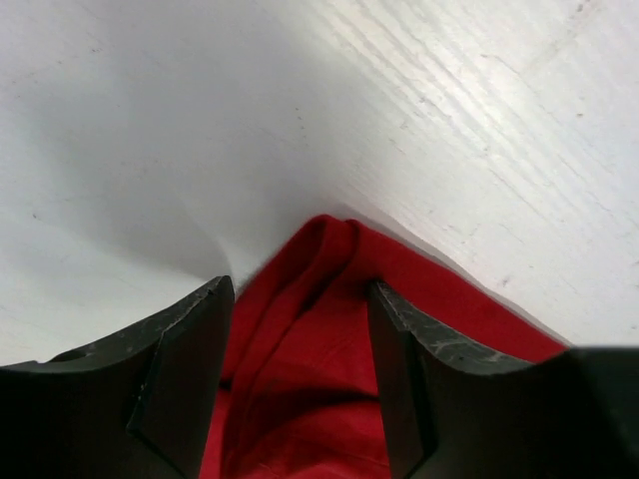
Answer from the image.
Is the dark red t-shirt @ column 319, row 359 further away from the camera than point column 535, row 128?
yes
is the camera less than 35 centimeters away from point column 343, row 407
yes
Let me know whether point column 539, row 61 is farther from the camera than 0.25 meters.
no
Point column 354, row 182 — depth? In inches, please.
5.3
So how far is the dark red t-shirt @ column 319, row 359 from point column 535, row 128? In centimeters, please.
11.9
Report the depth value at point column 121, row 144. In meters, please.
0.122
